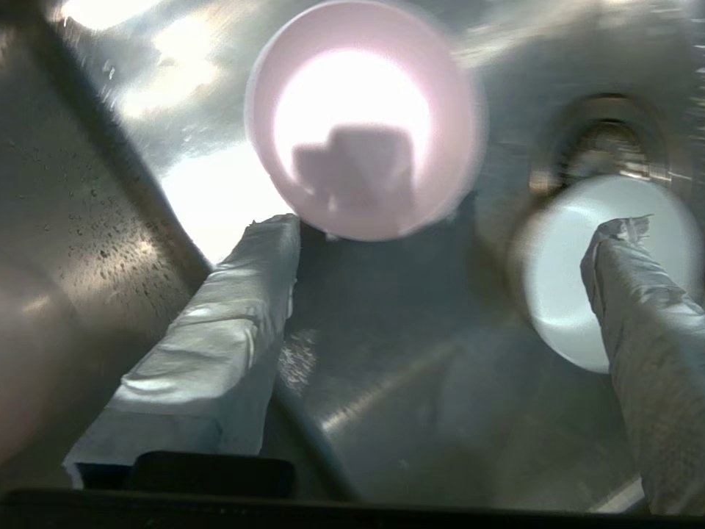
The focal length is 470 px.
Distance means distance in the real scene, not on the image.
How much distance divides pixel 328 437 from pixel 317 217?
0.143 meters

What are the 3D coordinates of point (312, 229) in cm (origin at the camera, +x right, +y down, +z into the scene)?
(-2.4, -2.1, 29.8)

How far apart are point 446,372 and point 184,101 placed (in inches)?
9.17

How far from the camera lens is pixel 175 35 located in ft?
0.880

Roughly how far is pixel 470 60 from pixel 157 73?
182mm

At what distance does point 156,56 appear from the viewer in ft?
0.887

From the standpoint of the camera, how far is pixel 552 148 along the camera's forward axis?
1.006 ft

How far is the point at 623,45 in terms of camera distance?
30.0 centimetres

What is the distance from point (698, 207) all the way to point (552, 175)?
0.401ft

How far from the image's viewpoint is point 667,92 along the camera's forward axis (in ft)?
1.014

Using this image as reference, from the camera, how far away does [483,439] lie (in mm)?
333

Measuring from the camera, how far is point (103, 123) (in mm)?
279

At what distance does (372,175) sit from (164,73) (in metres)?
0.128

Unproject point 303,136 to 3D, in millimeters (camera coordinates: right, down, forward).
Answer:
(-28, -75, 286)

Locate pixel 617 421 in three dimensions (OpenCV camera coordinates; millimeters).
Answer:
(204, 122, 348)

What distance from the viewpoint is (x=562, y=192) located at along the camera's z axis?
31.0cm

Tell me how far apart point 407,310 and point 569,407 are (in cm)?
14.8

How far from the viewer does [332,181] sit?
0.293 meters
